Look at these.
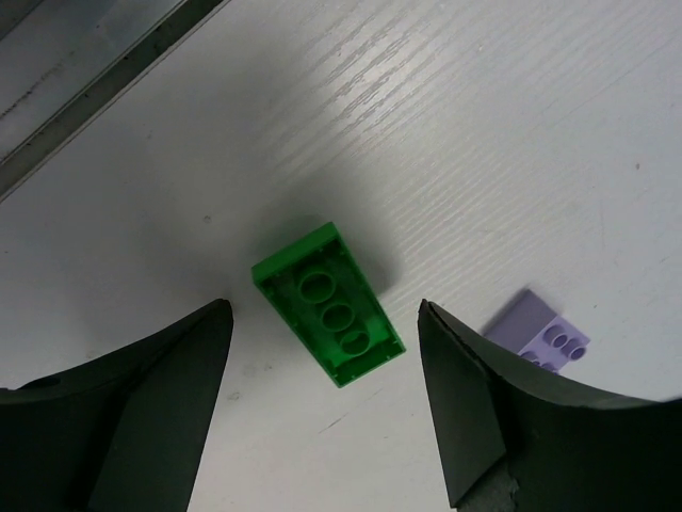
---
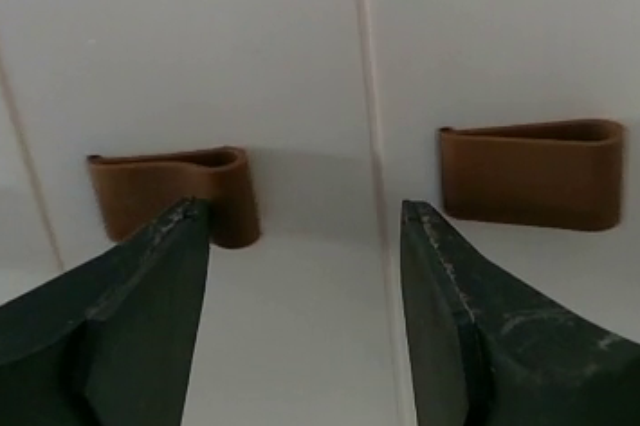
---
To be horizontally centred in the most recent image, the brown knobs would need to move left.
